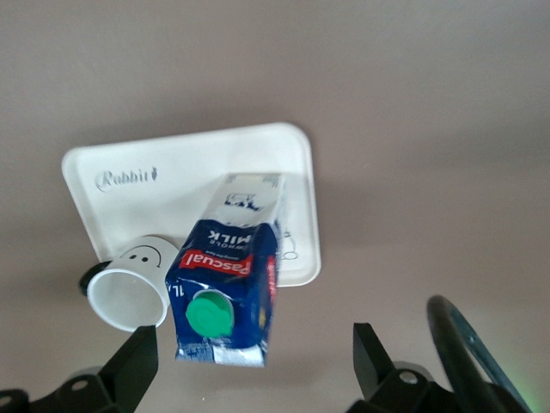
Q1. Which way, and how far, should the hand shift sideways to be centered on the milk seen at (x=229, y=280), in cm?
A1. About 2 centimeters to the left, I think.

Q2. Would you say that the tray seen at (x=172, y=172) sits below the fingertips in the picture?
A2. No.

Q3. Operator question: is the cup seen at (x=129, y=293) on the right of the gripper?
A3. no

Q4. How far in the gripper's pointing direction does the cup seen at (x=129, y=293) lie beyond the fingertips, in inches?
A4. 10 inches.

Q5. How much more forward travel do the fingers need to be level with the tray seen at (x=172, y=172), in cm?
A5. It's 26 centimeters.

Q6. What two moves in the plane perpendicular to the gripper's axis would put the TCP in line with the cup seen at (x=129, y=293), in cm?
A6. You'd move 18 centimeters to the left and 8 centimeters down.

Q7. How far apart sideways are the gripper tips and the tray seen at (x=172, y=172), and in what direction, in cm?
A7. Something like 12 centimeters to the left.

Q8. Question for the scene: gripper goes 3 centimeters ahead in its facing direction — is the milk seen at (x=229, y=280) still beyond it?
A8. yes

